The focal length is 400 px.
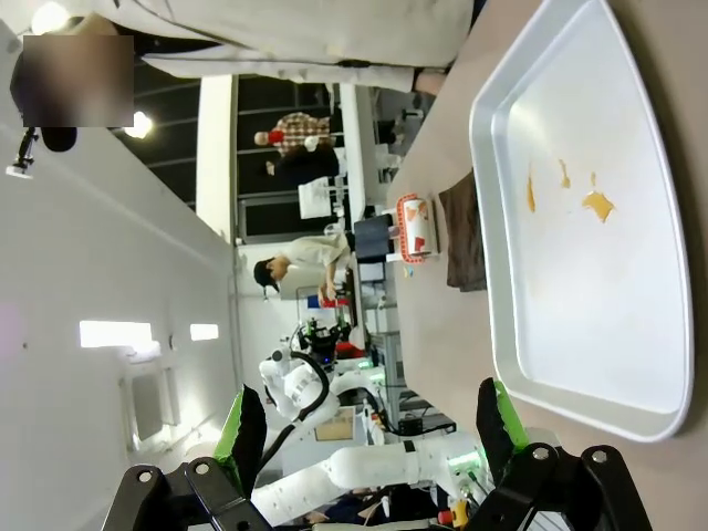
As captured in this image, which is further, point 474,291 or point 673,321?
point 474,291

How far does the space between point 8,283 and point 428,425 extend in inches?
100.65

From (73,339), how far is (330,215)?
402.0 cm

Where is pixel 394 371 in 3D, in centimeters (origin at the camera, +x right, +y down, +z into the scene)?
(24.7, 60.4, 244.5)

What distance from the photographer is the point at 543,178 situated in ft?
1.22

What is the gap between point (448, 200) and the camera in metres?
0.64

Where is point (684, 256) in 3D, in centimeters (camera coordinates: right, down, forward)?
(19.6, -1.0, 18.3)

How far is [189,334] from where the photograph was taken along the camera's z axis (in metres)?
4.08

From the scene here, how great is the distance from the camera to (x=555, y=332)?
37.1cm

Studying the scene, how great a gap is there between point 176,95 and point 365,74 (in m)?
5.81

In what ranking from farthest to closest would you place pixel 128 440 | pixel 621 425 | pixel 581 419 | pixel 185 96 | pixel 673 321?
pixel 185 96 > pixel 128 440 > pixel 581 419 > pixel 621 425 > pixel 673 321

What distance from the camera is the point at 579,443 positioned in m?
0.32

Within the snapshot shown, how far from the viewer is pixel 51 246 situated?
1905 mm

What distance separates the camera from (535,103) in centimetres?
36.1

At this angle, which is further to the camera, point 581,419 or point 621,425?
point 581,419

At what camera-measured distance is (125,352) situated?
2.69 meters

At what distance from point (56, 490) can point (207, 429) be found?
267.6 cm

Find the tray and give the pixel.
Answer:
[574,200]
